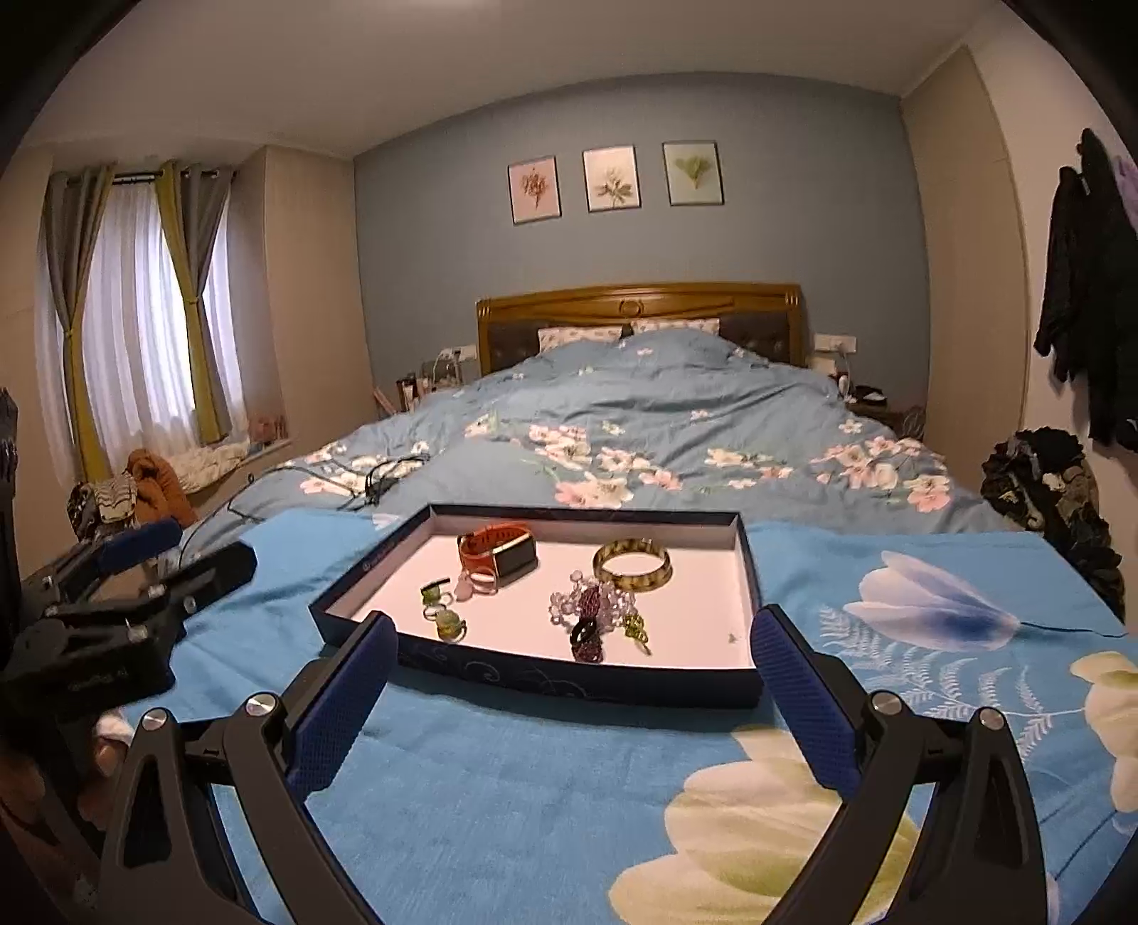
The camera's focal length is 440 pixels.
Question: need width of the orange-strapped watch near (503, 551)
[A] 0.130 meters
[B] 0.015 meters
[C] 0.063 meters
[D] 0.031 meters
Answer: [C]

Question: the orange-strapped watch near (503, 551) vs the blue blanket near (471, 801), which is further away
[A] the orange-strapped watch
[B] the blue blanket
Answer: [A]

